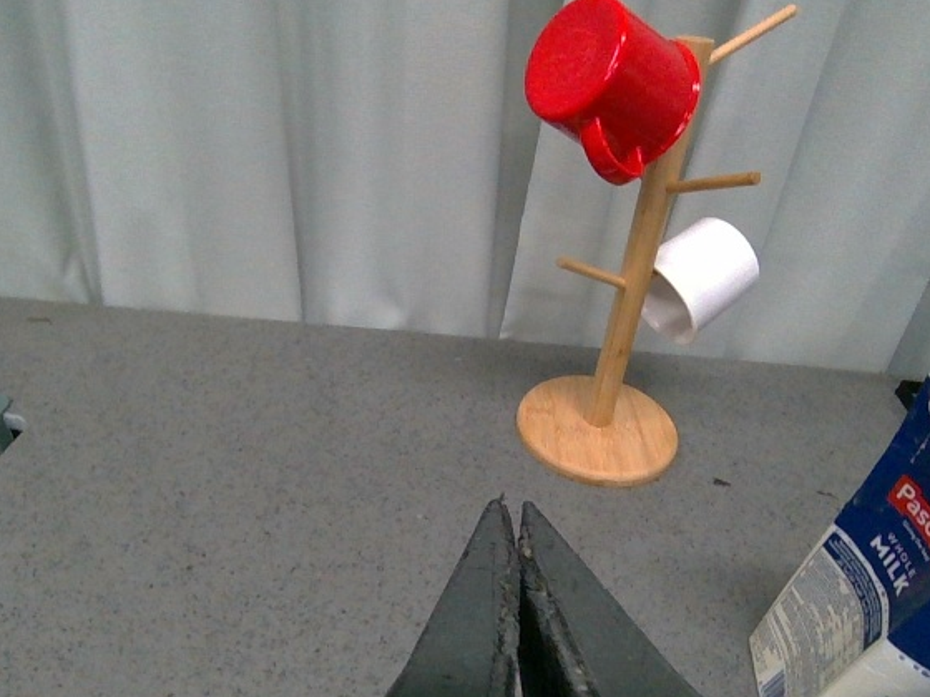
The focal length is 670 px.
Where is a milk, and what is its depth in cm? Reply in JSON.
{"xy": [882, 613], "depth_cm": 28.5}
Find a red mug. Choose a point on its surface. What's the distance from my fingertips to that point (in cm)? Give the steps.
Where the fingertips would meet: pixel (508, 525), depth: about 10.2 cm
Red mug: pixel (608, 82), depth: about 32.7 cm
Ahead = object depth - fingertip depth = 32.7 - 10.2 = 22.5 cm
Right of the fingertips: about 7.3 cm
Down from the fingertips: about -17.9 cm
Distance = sqrt(ahead^2 + right^2 + down^2) = sqrt(22.5^2 + 7.3^2 + (-17.9)^2) = 29.7 cm
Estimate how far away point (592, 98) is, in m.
0.332
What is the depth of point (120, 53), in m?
0.522
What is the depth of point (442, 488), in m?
0.480
